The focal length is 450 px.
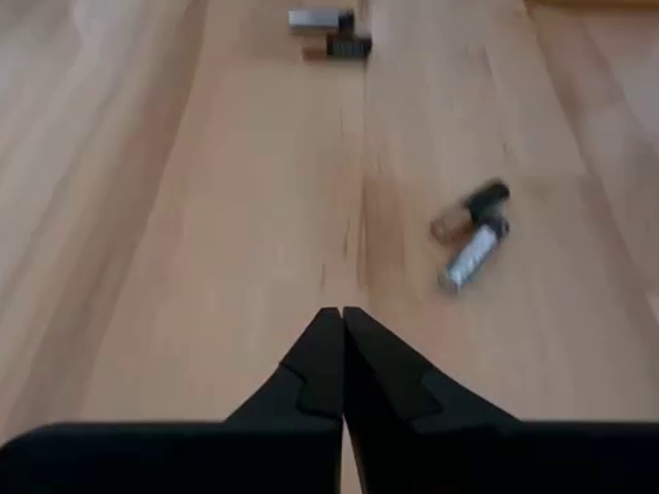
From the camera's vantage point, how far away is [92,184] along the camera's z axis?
0.750 ft

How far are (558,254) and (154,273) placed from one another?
0.202 meters

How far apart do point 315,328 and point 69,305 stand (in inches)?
5.90

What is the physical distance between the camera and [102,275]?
19.9cm

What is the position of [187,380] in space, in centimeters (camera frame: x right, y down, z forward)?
(-5.8, 5.5, 17.7)

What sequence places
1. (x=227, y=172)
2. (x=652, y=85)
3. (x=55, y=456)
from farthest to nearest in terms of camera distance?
(x=652, y=85) > (x=227, y=172) > (x=55, y=456)

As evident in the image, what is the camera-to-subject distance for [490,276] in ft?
0.733

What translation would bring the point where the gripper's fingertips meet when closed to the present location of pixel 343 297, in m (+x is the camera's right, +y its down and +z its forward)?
(0.004, 0.003, 0.098)

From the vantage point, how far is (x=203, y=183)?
23.8 cm

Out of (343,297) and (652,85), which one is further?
(652,85)

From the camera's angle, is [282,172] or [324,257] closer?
[324,257]

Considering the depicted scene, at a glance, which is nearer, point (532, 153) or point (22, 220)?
point (22, 220)

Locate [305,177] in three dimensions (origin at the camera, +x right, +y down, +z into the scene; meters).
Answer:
(-0.014, -0.039, 0.248)

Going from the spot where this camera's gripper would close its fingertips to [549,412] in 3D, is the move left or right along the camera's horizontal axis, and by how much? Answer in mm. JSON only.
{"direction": "right", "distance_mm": 88}

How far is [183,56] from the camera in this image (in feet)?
0.985

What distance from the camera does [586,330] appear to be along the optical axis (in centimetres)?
21.3

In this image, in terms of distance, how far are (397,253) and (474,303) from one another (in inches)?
1.70

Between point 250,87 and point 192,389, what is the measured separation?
0.197 metres

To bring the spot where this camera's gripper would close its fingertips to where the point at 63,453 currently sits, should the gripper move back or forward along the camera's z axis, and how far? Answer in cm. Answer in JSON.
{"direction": "back", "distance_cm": 7.7}

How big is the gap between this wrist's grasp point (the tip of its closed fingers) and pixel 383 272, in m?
0.111

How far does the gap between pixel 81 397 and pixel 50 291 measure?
54mm

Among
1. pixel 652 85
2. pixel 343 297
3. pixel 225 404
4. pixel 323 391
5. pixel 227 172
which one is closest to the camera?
pixel 323 391

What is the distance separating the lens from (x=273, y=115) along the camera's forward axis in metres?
0.274

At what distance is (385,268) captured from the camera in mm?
220

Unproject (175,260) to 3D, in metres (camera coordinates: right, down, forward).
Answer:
(-0.074, 0.006, 0.208)

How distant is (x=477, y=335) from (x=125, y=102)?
241 mm

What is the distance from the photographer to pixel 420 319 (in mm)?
206
